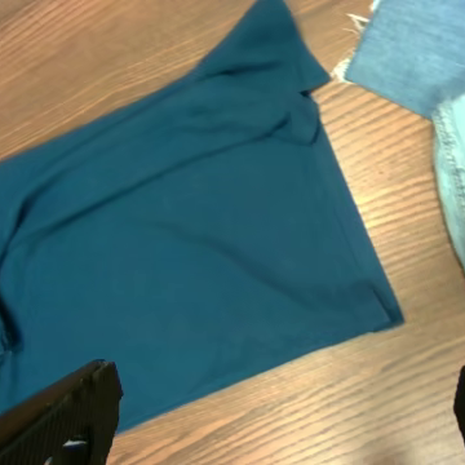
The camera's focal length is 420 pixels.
[request] Robot, how far forward along the approach axis is the blue fabric at (x=438, y=45) from your fingertips? In inches, please. Just the number.
[reply] 15.2
[request] If the gripper were to line up with the garment at (x=154, y=247), would it shift left or right?
[reply] left
[request] How much should the hand move in the plane at right angles to the fingers to point right at the blue fabric at (x=438, y=45)? In inches, please. Just the number. Positive means right and up.
[reply] (+5.9, +2.6)
